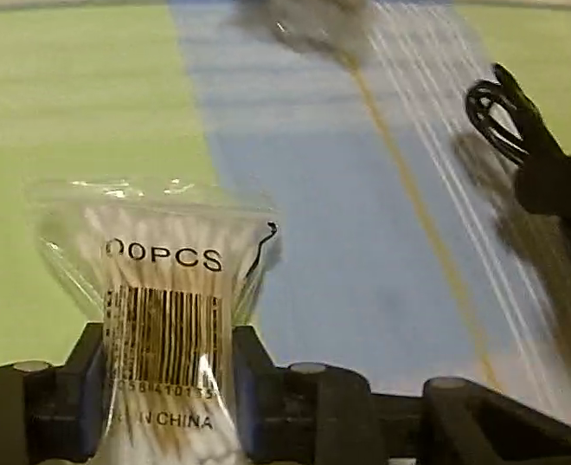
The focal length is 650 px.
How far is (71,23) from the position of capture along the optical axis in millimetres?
238

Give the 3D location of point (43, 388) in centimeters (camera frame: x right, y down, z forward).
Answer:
(-4.0, 2.7, 10.1)

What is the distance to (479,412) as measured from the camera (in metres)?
0.096

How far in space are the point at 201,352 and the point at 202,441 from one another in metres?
0.020

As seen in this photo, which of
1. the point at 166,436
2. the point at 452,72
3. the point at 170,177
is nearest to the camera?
the point at 166,436

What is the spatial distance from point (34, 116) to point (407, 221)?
136mm

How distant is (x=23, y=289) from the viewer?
178 mm

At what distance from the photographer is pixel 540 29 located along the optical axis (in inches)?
12.45

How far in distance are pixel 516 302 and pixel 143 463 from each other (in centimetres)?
14.4

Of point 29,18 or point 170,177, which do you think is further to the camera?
point 29,18

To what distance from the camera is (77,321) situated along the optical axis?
0.177 m

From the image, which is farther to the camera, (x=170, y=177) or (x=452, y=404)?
(x=170, y=177)

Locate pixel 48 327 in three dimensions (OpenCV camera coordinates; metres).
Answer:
(-0.067, 0.028, 0.173)

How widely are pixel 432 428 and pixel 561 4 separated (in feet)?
1.060

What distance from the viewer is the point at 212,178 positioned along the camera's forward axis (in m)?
0.215

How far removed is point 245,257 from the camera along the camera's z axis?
16.5cm

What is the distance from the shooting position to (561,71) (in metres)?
0.302
